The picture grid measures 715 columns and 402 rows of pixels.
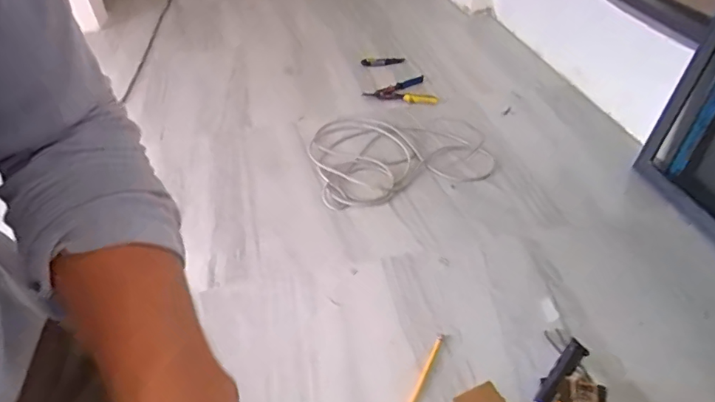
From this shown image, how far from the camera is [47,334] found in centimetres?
33.0

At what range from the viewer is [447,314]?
0.998 metres

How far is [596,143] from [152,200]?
1477 mm

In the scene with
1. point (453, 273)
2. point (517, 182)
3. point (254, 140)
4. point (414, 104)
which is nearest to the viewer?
point (453, 273)

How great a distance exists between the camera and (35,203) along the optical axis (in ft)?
0.911

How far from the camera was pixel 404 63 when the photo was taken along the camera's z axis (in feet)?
6.344

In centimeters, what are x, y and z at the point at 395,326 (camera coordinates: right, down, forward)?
(7.4, 24.4, 96.9)

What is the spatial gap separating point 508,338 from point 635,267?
0.392 meters

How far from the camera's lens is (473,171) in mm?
1423

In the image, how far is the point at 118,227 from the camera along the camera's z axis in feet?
0.844

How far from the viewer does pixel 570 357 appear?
727mm

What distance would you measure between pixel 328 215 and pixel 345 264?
0.187m

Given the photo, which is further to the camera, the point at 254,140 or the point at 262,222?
the point at 254,140

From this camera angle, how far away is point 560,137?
1569 mm

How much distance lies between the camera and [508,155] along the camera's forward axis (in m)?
1.635

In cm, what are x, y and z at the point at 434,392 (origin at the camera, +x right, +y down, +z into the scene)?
(13.3, 33.0, 85.9)

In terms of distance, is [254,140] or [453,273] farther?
[254,140]

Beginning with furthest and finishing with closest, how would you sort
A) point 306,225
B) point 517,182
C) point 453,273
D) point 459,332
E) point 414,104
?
1. point 414,104
2. point 517,182
3. point 306,225
4. point 453,273
5. point 459,332

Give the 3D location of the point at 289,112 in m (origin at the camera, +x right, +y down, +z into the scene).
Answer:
(-0.227, -0.293, 1.653)

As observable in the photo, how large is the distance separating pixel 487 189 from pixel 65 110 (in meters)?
1.194

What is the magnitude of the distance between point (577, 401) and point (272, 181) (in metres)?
0.952

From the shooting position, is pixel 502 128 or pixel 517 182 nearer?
pixel 517 182

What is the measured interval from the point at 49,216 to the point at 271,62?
1.754 meters
